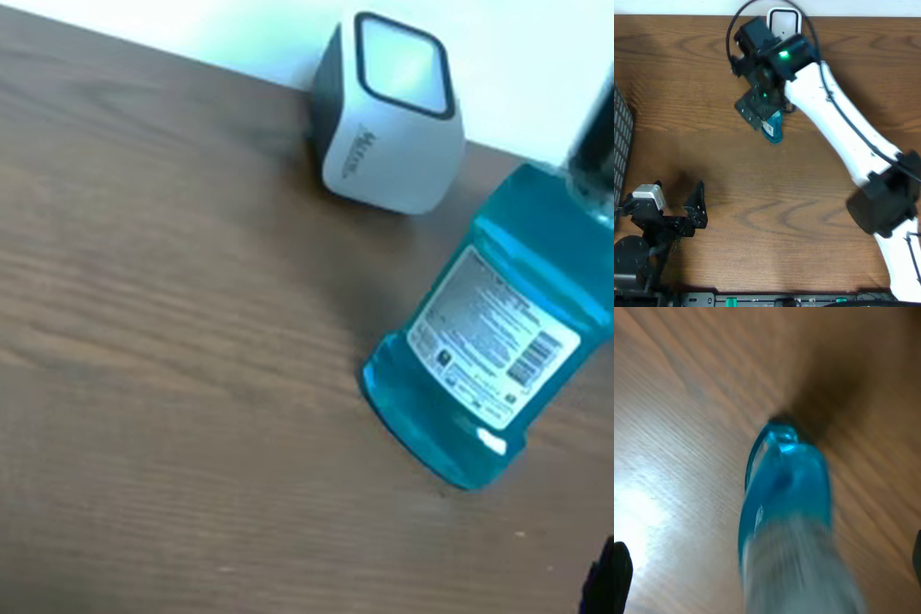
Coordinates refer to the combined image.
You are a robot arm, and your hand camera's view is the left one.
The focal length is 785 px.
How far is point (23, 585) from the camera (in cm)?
25.1
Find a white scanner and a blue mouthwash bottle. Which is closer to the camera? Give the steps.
White scanner: pixel (387, 109), depth ≈ 48.1 cm
Blue mouthwash bottle: pixel (504, 350), depth ≈ 31.2 cm
Depths: 31.2 < 48.1
Answer: blue mouthwash bottle
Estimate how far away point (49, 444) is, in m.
0.296
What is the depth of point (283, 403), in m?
0.356
